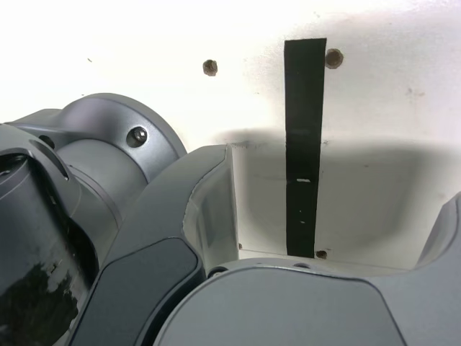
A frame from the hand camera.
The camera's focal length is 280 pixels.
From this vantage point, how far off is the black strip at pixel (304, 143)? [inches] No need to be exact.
Approximately 6 inches.

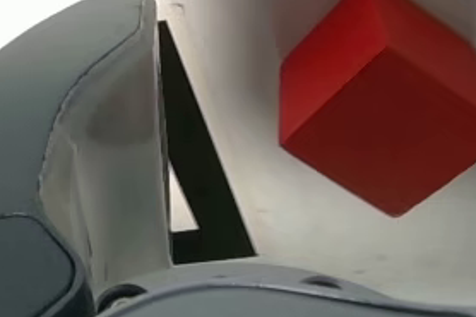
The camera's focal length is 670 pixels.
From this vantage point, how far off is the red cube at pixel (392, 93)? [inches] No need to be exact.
Approximately 6 inches.

